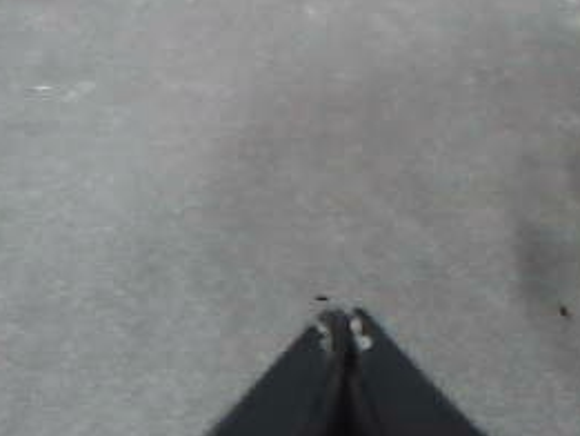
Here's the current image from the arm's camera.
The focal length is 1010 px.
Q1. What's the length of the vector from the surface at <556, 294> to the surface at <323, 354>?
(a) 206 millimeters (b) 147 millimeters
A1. a

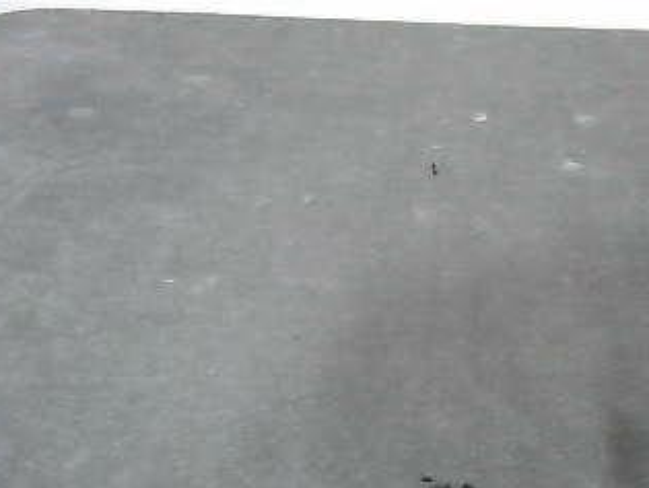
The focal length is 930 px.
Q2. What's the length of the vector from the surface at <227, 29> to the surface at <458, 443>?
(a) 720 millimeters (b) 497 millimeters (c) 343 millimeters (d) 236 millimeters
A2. b

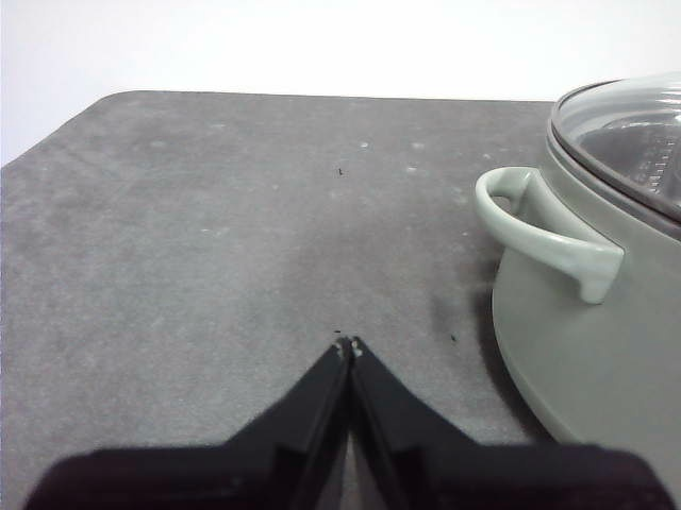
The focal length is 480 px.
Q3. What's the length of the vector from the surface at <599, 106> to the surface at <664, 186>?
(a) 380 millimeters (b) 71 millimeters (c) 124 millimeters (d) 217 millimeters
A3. b

